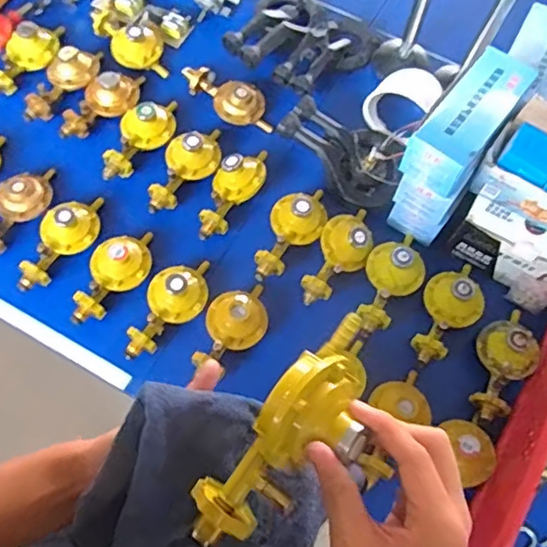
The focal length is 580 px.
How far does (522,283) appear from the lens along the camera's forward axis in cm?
85.4

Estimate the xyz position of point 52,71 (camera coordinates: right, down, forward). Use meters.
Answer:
(-0.373, -0.340, 0.978)

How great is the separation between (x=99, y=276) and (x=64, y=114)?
0.307 meters

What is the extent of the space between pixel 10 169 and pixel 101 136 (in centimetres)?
15.5

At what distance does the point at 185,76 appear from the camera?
0.989 m

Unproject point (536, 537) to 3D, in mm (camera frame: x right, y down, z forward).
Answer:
(342, 343, 765)

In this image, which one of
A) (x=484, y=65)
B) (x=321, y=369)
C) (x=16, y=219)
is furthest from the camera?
(x=16, y=219)

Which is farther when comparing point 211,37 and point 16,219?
point 211,37

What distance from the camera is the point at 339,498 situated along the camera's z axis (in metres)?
0.350

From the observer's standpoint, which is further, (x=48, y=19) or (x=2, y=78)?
(x=48, y=19)

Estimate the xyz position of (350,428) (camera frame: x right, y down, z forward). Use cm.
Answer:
(4.7, 9.4, 35.6)

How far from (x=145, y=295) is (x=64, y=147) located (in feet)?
1.001

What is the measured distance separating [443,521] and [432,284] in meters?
0.561

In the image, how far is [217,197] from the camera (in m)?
0.888

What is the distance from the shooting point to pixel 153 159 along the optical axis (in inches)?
37.05

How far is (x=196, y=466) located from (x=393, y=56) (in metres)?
0.851

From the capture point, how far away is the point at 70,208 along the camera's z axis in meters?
0.855

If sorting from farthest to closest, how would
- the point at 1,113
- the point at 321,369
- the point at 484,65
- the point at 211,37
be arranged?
the point at 211,37, the point at 1,113, the point at 484,65, the point at 321,369

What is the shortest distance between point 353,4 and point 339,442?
1.143m

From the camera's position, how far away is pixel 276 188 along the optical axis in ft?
3.122

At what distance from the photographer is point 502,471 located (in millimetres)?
743

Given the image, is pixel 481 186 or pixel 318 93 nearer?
pixel 481 186

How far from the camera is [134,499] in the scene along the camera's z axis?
1.309 feet
